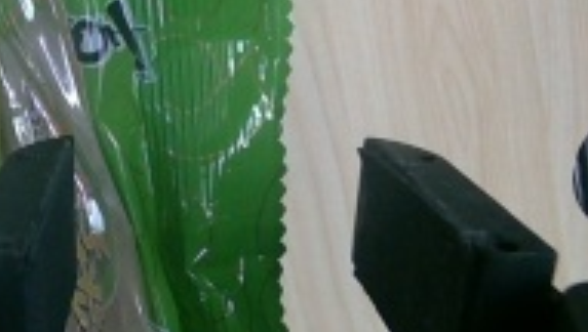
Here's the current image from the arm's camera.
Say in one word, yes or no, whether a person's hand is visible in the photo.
No
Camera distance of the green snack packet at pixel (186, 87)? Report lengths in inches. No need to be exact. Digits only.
4
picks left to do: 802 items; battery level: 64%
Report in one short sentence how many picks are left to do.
There are 802 items left to pick.
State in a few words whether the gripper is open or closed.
The gripper is open.
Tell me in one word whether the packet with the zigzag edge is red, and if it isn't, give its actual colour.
Green
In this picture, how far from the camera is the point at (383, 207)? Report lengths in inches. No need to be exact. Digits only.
4
